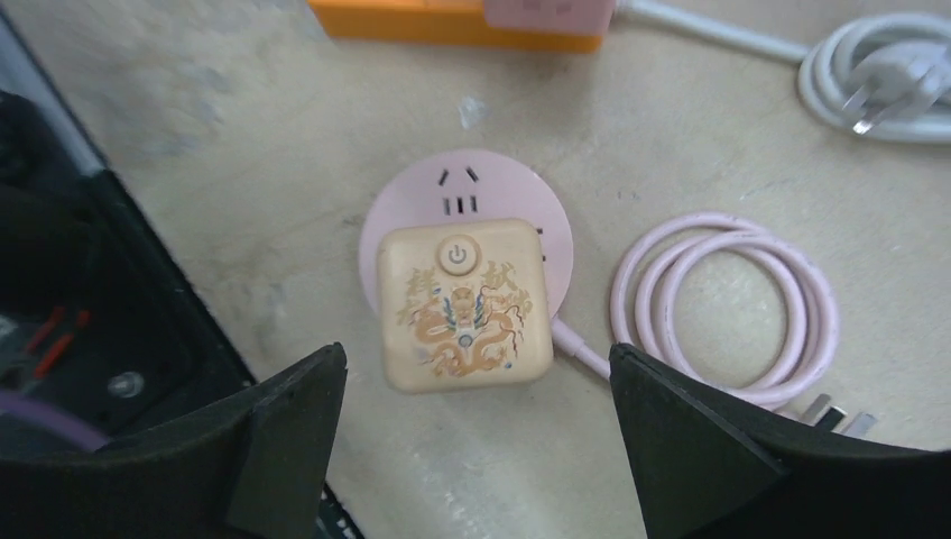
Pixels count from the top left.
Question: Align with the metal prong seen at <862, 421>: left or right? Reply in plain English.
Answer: I'd say right.

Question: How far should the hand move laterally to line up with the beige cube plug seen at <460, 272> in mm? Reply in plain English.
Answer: Probably 6 mm left.

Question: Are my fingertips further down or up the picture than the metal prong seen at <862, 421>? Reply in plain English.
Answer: In the picture, the fingertips appear further up.

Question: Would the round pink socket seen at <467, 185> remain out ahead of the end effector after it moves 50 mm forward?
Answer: Yes.

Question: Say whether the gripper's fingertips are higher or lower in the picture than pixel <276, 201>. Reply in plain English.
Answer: In the picture, the gripper's fingertips appear lower than pixel <276, 201>.

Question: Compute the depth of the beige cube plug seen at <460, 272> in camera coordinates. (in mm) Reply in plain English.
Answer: I'd estimate 162 mm.

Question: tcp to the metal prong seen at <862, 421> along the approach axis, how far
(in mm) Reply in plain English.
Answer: 14 mm in the pointing direction.

